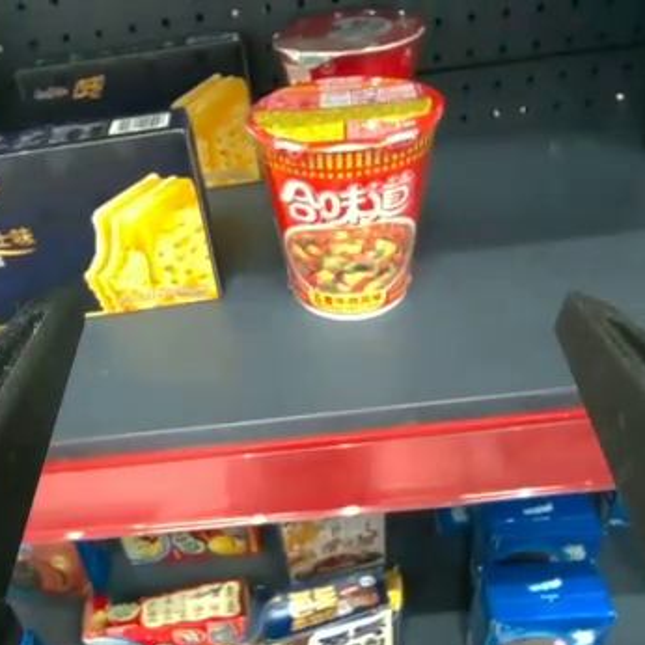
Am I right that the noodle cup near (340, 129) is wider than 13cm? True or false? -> false
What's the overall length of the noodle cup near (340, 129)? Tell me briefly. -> The maximum extent of the noodle cup near (340, 129) is roughly 12.0cm.
